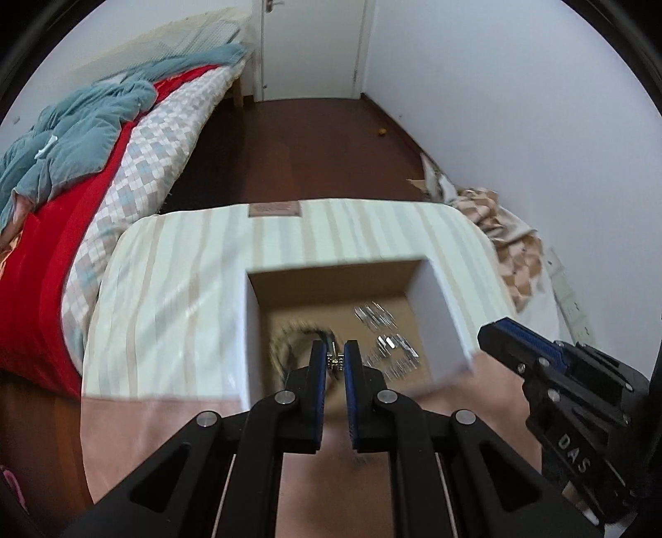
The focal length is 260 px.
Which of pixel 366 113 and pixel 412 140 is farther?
pixel 366 113

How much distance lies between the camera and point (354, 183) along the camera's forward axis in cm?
114.6

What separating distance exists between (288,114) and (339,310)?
1843mm

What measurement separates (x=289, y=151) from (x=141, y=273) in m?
1.22

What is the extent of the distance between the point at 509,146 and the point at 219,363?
3.542ft

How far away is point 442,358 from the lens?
0.23m

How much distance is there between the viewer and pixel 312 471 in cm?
18.6

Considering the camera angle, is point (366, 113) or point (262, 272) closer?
point (262, 272)

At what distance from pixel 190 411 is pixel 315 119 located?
1.85 meters

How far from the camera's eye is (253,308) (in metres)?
0.22

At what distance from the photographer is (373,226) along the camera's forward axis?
35.1 centimetres

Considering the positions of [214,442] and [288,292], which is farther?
[288,292]

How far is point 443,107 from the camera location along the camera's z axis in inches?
38.66

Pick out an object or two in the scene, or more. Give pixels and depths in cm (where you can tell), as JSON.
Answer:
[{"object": "white door", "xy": [310, 50]}, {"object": "bed", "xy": [104, 174]}, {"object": "crumpled patterned cloth", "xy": [509, 244], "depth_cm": 65.5}, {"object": "beaded chain", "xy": [290, 335]}, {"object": "open cardboard box", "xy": [445, 315], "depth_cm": 21.8}, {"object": "striped cushion", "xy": [174, 290], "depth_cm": 26.4}]

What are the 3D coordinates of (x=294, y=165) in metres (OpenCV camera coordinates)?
(-0.194, -0.587, 1.187)

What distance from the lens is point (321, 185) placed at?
3.643ft

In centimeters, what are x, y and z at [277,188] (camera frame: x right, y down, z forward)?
(-24.7, -41.4, 107.4)

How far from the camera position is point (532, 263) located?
1.952 feet
